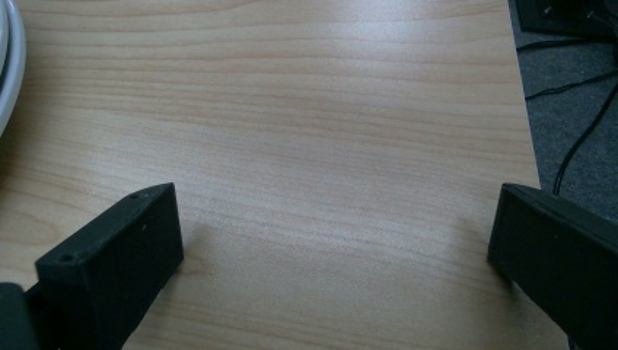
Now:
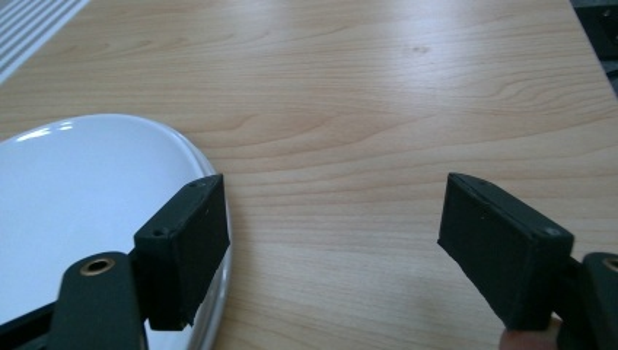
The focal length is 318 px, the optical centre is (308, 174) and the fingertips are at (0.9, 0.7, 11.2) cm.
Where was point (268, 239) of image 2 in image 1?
[85, 105]
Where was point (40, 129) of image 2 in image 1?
out of view
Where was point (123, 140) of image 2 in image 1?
out of view
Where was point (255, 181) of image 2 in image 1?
[89, 42]
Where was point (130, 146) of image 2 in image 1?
out of view
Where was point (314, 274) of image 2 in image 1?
[138, 144]
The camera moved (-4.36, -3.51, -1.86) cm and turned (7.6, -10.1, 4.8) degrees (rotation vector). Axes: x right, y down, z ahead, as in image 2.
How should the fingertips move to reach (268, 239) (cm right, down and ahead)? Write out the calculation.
In image 1: (85, 105)
Lens distortion: small
Without the rotation = (85, 105) rotated by (-7.6, 10.1, -4.8) degrees = (160, 167)
Disparity in x = 160 - 268 = -108 px
Pixels from centre = 160 - 308 = -148 px
Depth = (focal length · move right - pixels from centre · move ahead) / disparity = (318 · (-4.36) - (-148) · (-1.86)) / (-108) = (-1386.48 - 275.28) / (-108) = -1661.76 / (-108) = 15.4 cm
Right of the camera = (x - centre x) · depth / focal length = (268 - 308) · 15.4 / 318 = -1.9 cm
Down from the camera = (y - centre y) · depth / focal length = (239 - 174) · 15.4 / 318 = 3.1 cm
Offset = (right, down, depth) - fingertips = (-1.9, 3.1, 15.4) - (0.9, 0.7, 11.2) = (-2.8, 2.4, 4.2) cm
If I closed now, would that point be between the fingertips? no
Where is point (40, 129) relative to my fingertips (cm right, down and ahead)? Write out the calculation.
In image 1: out of view, so can't triangulate
Estimated depth ≈ 20.3 cm
Right of the camera ≈ -17.3 cm
Down from the camera ≈ -2.9 cm
Offset = (right, down, depth) - fingertips = (-17.3, -2.9, 20.3) - (0.9, 0.7, 11.2) = (-18.2, -3.6, 9.1) cm
If I closed now, would that point be between the fingertips? no
